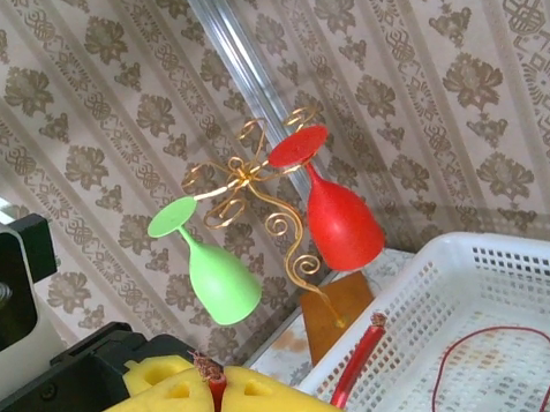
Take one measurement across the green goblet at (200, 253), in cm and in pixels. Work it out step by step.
Physical size ≈ 18.4 cm
Edges: (165, 207), (247, 315)
Size in pixels = sqrt((247 - 165)^2 + (315 - 207)^2) = 136 px
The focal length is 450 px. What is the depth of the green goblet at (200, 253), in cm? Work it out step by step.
Distance from the camera = focal length * physical size / size in pixels = 450 * 18.4 / 136 = 60.9 cm
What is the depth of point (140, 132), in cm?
72.4
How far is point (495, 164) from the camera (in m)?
0.557
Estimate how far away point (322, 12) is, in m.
0.600
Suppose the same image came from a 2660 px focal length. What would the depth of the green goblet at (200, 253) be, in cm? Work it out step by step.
Distance from the camera = focal length * physical size / size in pixels = 2660 * 18.4 / 136 = 359.9 cm
